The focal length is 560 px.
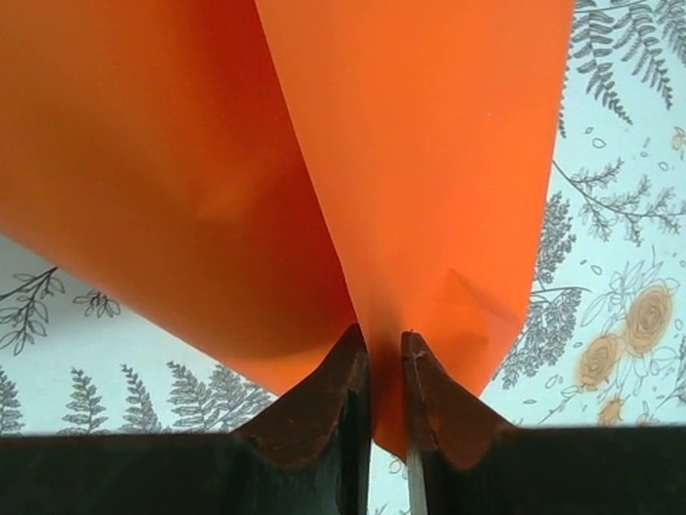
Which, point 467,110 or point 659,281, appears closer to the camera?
point 467,110

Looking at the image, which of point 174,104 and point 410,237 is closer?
point 174,104

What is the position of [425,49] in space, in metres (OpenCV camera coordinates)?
(0.025, -0.063, 0.168)

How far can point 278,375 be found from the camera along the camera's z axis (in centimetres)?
17.5

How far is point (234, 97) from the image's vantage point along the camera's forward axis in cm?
15.4

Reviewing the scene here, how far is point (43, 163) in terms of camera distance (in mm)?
138

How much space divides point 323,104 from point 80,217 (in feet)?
0.229

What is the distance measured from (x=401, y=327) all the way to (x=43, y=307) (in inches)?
3.77

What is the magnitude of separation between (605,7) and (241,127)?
16.4 cm

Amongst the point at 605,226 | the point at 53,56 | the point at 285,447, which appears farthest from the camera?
the point at 605,226

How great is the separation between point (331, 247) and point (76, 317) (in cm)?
7.4

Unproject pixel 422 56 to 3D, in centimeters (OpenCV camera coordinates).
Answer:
(2.4, -6.1, 16.8)

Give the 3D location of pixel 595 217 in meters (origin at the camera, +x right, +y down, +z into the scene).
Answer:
(0.115, -0.018, 0.247)

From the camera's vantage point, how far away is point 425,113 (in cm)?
17.1

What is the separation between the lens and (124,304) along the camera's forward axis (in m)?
0.157

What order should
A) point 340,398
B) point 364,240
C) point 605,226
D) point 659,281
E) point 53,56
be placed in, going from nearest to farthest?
point 340,398
point 53,56
point 364,240
point 605,226
point 659,281

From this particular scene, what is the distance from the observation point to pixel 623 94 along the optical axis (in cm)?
23.8

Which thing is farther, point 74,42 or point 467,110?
point 467,110

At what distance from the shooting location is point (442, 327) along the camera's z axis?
178 mm

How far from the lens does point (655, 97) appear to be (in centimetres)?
24.9

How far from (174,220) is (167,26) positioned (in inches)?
1.93

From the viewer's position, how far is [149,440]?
35mm

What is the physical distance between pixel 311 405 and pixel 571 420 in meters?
0.226
